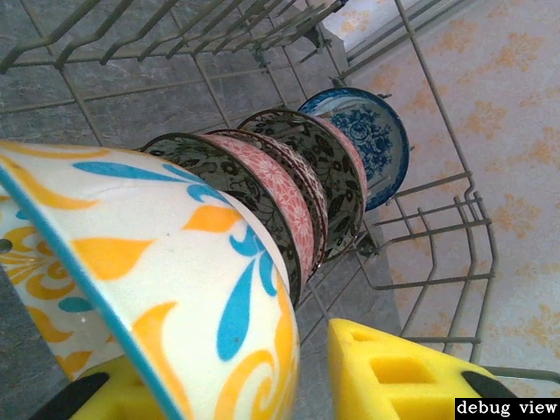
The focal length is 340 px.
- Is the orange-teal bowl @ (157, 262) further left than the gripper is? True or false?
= true
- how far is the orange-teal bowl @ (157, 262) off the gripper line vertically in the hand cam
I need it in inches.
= 1.6 up
